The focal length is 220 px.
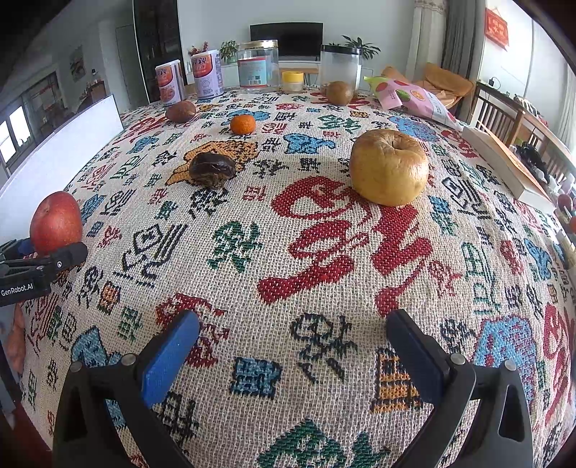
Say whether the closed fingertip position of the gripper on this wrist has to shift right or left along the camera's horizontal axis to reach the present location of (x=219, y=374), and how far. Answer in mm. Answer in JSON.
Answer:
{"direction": "left", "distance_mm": 36}

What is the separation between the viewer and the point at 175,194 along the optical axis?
176mm

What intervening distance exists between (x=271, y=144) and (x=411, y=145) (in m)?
0.15

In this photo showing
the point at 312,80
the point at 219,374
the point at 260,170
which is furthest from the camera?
the point at 312,80

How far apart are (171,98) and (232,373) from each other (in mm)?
585

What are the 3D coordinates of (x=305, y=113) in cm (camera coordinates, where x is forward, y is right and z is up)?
(29.6, 2.1, 20.6)

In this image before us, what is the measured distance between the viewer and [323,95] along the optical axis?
0.38m

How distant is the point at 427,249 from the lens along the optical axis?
5.40 inches

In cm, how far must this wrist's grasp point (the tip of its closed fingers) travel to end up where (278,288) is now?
1.7

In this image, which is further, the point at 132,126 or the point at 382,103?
the point at 132,126

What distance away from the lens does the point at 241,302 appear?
118 mm

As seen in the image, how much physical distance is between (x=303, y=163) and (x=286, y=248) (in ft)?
0.33

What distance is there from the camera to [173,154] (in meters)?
0.23

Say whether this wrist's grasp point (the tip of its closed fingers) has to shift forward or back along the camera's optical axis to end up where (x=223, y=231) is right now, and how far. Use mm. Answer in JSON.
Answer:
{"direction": "forward", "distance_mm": 19}

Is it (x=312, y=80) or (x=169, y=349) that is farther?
(x=312, y=80)

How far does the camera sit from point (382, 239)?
0.14 meters

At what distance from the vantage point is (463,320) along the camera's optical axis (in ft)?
0.34

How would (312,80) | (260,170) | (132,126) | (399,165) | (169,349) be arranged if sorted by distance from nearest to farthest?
(169,349), (399,165), (260,170), (132,126), (312,80)

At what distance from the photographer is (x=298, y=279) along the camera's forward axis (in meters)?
0.13

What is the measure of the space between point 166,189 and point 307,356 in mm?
187

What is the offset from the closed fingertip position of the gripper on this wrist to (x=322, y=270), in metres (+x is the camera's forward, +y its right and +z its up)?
(0.001, 0.017, 0.023)

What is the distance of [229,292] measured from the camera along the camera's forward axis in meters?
0.12

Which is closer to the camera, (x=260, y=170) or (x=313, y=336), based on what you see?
(x=313, y=336)

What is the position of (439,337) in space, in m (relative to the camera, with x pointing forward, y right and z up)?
(0.099, 0.085, -0.052)

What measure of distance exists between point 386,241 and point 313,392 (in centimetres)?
10.6

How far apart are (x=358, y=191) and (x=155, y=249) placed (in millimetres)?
158

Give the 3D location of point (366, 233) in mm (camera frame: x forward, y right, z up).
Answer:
(146, 52, 10)
